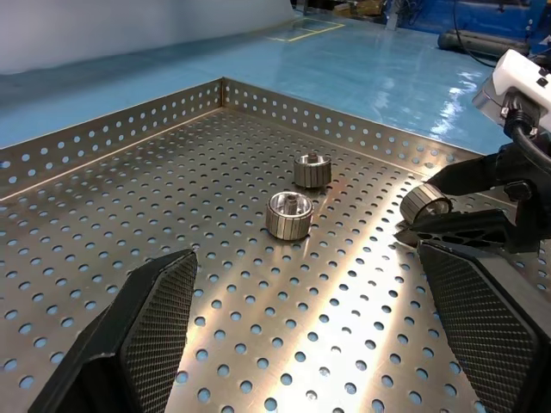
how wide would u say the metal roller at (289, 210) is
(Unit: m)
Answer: Roughly 0.034 meters.
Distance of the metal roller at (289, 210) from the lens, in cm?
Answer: Roughly 26.0 centimeters.
